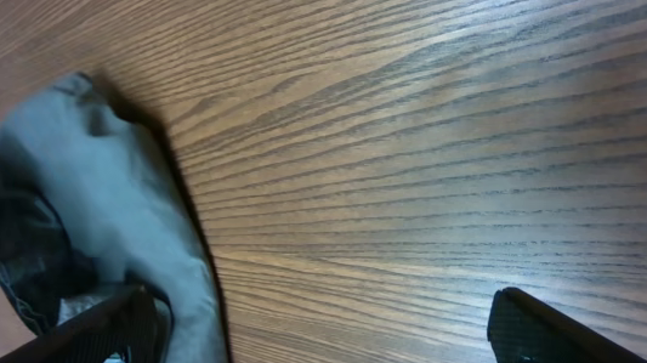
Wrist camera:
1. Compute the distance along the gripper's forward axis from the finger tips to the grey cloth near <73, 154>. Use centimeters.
21.5 centimeters.
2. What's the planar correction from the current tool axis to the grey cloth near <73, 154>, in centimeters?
20.0 centimeters left, then 5.3 centimeters down.
